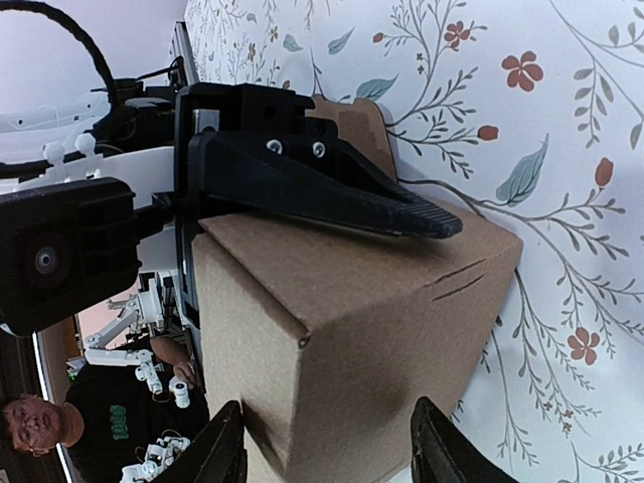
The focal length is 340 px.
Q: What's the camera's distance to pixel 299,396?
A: About 6.8 cm
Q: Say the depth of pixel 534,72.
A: About 9.9 cm
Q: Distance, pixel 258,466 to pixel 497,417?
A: About 10.9 cm
